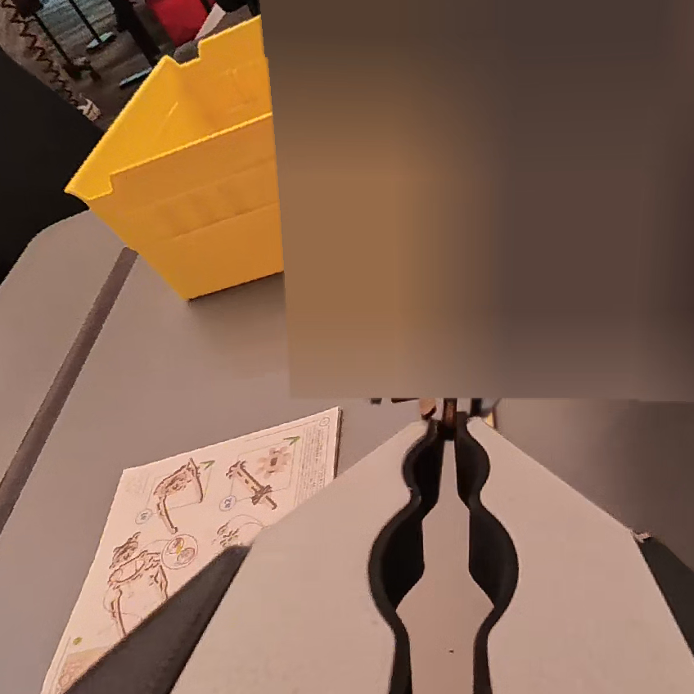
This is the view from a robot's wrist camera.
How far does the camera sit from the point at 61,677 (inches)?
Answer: 12.0 inches.
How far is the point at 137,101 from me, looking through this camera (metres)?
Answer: 0.573 metres.
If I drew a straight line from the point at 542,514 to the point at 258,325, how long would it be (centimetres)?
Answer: 38.4 centimetres.
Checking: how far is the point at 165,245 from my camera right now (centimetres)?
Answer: 49.9 centimetres.
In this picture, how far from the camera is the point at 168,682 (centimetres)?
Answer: 7.4 centimetres.
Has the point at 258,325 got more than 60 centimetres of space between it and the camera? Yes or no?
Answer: No.
